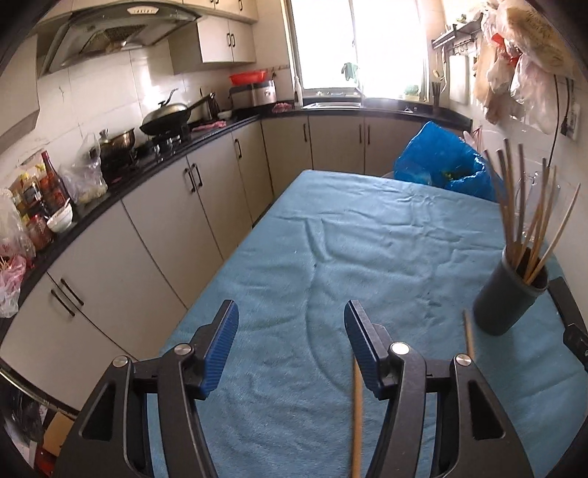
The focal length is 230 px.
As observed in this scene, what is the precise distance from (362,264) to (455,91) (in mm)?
1637

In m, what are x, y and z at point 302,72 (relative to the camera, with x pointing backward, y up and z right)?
(-1.599, 1.572, 0.093)

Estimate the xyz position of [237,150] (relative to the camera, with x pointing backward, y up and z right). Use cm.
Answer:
(-126.5, 58.0, -33.4)

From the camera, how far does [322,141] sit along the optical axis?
139.1cm

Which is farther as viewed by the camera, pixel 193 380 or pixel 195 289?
pixel 195 289

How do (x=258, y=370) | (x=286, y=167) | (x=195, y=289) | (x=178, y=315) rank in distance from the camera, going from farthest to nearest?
(x=286, y=167), (x=195, y=289), (x=178, y=315), (x=258, y=370)

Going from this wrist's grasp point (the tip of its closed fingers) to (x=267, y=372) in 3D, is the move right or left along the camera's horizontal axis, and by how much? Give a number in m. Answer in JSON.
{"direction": "left", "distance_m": 0.026}

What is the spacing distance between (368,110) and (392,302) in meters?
1.314

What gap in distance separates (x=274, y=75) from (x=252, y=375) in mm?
2168

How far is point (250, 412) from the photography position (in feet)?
0.584

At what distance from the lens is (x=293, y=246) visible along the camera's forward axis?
0.365 meters

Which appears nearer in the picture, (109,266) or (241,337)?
(241,337)

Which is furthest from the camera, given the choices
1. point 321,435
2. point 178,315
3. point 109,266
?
point 178,315

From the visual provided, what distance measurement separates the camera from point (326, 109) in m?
1.248

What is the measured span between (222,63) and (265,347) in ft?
6.252

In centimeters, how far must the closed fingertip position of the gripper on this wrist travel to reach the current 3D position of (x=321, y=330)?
13.8

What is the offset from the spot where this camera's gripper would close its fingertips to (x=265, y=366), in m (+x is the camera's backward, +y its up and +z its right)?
(-0.089, -0.095, -0.029)

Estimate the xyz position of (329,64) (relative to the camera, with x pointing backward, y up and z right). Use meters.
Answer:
(-1.484, 1.583, 0.331)

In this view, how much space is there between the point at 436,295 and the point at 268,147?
1568 millimetres

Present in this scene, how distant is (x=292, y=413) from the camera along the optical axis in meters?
0.177

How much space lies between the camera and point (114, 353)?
2.100ft

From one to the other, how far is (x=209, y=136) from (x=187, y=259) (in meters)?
0.640

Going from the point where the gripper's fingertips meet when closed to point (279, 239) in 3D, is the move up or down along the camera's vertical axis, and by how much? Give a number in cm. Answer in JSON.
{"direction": "up", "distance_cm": 4.7}

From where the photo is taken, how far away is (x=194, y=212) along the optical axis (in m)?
1.039

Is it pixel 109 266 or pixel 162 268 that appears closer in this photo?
pixel 109 266

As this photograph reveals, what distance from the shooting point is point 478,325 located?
20.9cm

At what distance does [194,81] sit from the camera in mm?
1331
